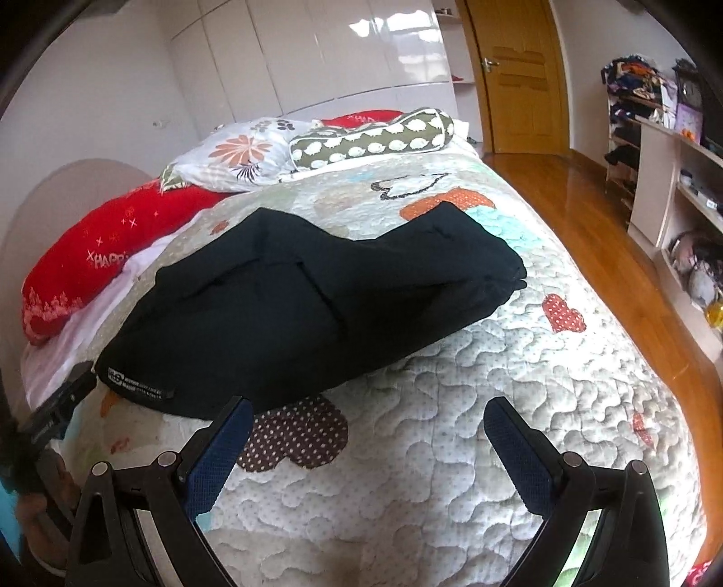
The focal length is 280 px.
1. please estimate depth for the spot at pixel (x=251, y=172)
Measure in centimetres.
63.2 cm
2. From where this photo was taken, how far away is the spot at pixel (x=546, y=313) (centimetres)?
17.9 cm
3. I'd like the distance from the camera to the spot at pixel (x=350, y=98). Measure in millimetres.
1548 mm
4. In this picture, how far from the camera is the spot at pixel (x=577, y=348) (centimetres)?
15.3 cm
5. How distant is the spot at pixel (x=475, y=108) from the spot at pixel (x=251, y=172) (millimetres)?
2337 mm
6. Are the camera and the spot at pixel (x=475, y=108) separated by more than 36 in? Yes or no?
yes
